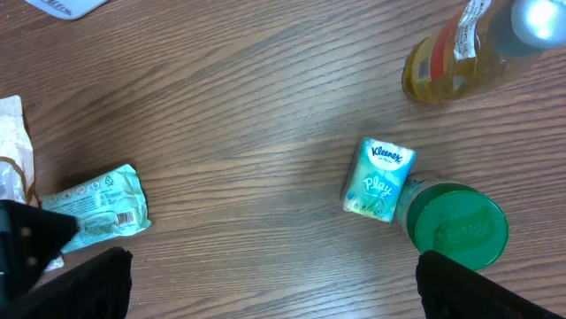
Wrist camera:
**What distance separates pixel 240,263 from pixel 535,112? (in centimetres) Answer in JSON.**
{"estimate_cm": 33.9}

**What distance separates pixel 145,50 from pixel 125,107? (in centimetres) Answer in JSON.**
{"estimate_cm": 7.0}

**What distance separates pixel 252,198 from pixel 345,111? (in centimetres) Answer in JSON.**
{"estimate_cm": 13.9}

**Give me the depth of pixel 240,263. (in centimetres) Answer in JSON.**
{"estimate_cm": 33.7}

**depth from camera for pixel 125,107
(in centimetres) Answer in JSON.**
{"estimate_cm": 33.8}

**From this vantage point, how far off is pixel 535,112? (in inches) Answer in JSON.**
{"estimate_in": 10.5}

